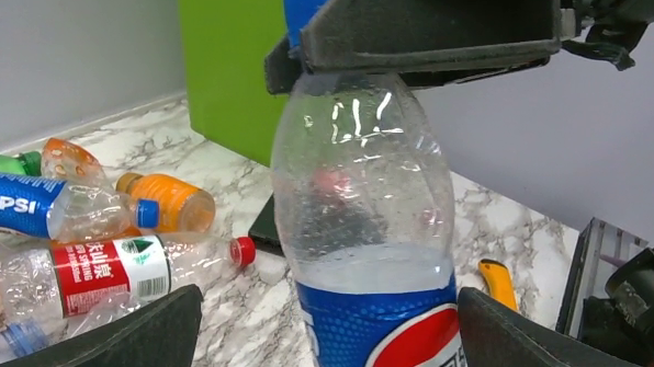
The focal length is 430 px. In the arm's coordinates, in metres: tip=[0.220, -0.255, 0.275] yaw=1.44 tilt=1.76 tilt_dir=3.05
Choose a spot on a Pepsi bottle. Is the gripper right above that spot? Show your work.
Pepsi bottle: pixel (364, 196)
Going straight down, the gripper lands at: (328, 297)
Error right in the picture ~ 0.004 m
Error up in the picture ~ 0.006 m
Picture right, in the arm's axes = (cos(yaw), sin(yaw)) = (cos(1.44), sin(1.44)) = (0.130, 0.991)
Picture up, in the arm's axes = (-sin(yaw), cos(yaw)) = (-0.991, 0.130)
Move = error right * picture right + error up * picture up = 0.004 * (0.130, 0.991) + 0.006 * (-0.991, 0.130) = (-0.005, 0.005) m
Target = tip + move = (0.220, -0.255) + (-0.005, 0.005) = (0.215, -0.250) m
Length of the move = sqrt((-0.005)**2 + 0.005**2) = 0.007 m
Lined up (within 0.02 m)? 0.007 < 0.02, so yes
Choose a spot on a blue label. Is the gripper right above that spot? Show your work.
Blue label: pixel (23, 198)
Going straight down, the gripper lands at: (328, 297)
Error right in the picture ~ -0.273 m
Error up in the picture ~ 0.231 m
Picture right, in the arm's axes = (cos(yaw), sin(yaw)) = (cos(1.44), sin(1.44)) = (0.130, 0.991)
Picture up, in the arm's axes = (-sin(yaw), cos(yaw)) = (-0.991, 0.130)
Move = error right * picture right + error up * picture up = -0.273 * (0.130, 0.991) + 0.231 * (-0.991, 0.130) = (-0.264, -0.241) m
Target = tip + move = (0.220, -0.255) + (-0.264, -0.241) = (-0.044, -0.496) m
Length of the move = sqrt((-0.264)**2 + (-0.241)**2) = 0.357 m
Lined up (within 0.02 m)? 0.357 >= 0.02, so no
